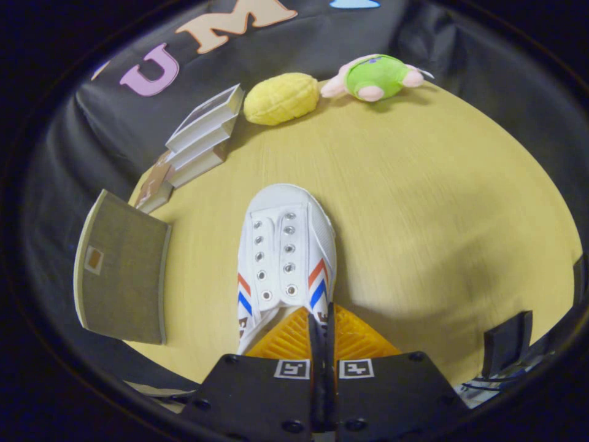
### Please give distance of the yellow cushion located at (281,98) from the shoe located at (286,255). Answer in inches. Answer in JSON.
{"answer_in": 13.1}

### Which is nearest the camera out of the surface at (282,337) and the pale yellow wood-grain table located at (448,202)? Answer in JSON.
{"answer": "surface at (282,337)"}

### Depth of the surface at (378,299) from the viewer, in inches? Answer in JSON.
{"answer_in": 6.1}

